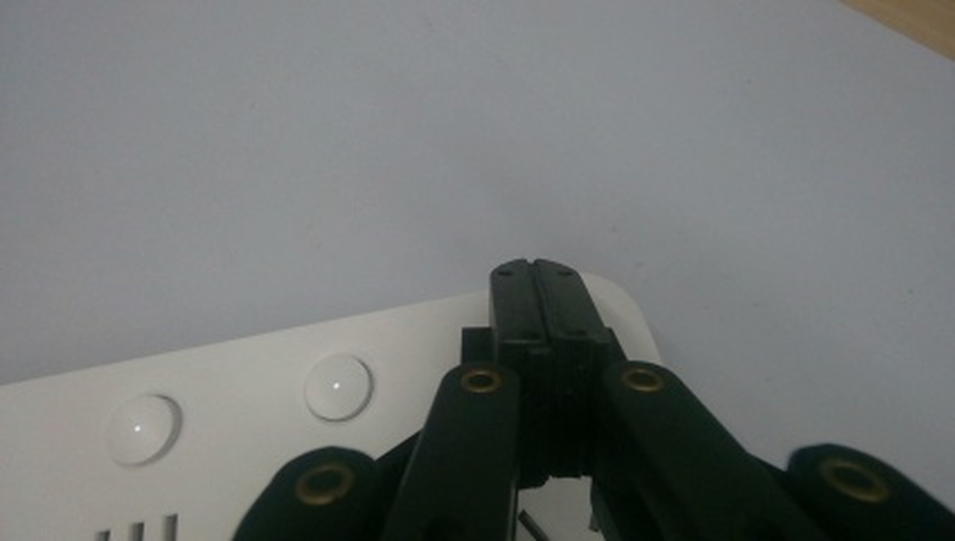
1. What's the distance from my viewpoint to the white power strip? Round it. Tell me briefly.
Looking through the camera, the white power strip is about 0.10 meters away.
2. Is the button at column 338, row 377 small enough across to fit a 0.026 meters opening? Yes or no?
yes
